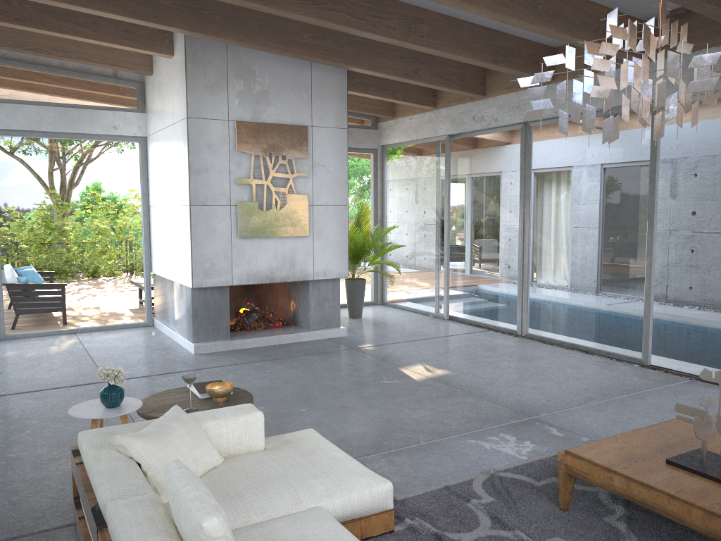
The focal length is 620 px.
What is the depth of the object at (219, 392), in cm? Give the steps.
Endpoints: (205, 389), (233, 389)
Real size ≈ 17.6 cm
Apparent size = 233 − 205 = 28 px
Depth = focal length × real size / apparent size = 620 × 17.6 / 28 = 389.7 cm
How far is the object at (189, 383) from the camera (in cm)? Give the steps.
Endpoints: (189, 374), (193, 412)
Real size ≈ 23.2 cm
Apparent size = √((193 − 189)² + (412 − 374)²) = 38 px
Depth = focal length × real size / apparent size = 620 × 23.2 / 38 = 378.5 cm
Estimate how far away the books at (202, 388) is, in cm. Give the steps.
Endpoints: (192, 384), (223, 381)
Real size ≈ 21.2 cm
Apparent size = √((223 − 192)² + (384 − 381)²) = 31 px
Depth = focal length × real size / apparent size = 620 × 21.2 / 31 = 424.0 cm
